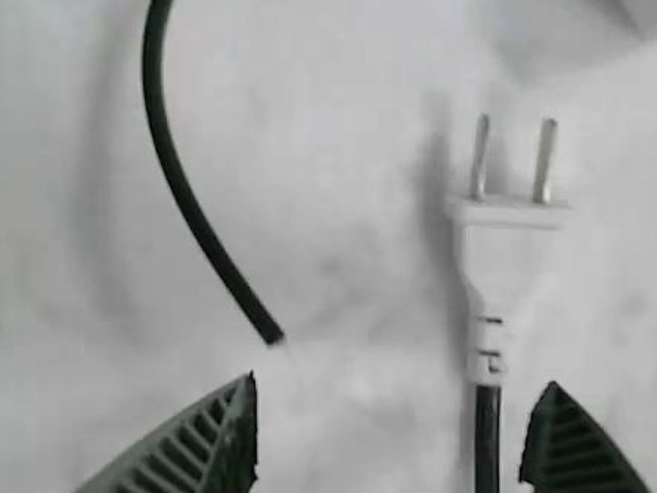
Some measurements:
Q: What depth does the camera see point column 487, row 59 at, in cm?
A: Looks like 14.1 centimeters.
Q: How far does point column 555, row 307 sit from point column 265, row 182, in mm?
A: About 69 millimeters apart.
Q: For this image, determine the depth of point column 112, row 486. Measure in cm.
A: Estimated at 9.2 centimeters.
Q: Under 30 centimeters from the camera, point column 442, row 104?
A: yes
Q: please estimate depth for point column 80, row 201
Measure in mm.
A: 129 millimeters from the camera.
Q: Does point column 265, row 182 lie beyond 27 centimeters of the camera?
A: no
